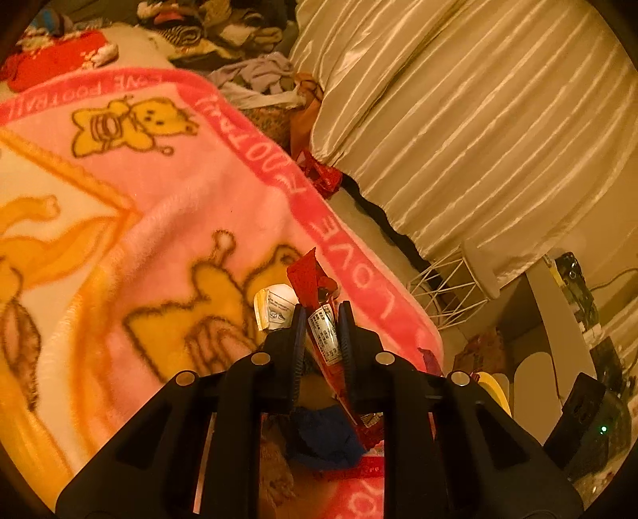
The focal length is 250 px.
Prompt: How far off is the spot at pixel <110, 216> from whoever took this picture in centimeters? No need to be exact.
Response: 16

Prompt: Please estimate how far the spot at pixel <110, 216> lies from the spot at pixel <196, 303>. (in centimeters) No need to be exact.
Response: 12

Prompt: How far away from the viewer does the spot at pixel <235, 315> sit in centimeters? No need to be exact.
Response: 19

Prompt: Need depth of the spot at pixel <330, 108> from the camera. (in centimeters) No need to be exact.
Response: 115

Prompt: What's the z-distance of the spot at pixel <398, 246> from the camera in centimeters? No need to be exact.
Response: 151

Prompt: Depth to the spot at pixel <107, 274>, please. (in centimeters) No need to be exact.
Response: 13

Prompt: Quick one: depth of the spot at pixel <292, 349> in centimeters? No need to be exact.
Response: 8

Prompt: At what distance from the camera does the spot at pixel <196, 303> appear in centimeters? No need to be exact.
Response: 18

